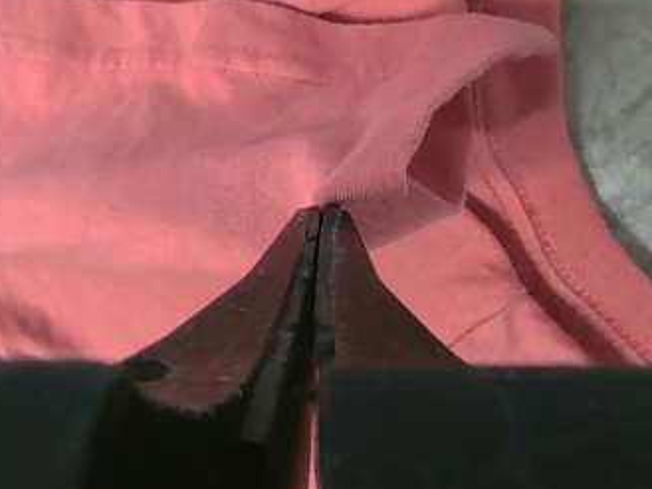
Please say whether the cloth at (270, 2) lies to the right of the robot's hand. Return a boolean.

false

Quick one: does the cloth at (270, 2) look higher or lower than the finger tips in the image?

higher

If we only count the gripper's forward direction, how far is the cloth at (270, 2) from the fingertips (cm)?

about 8.7 cm

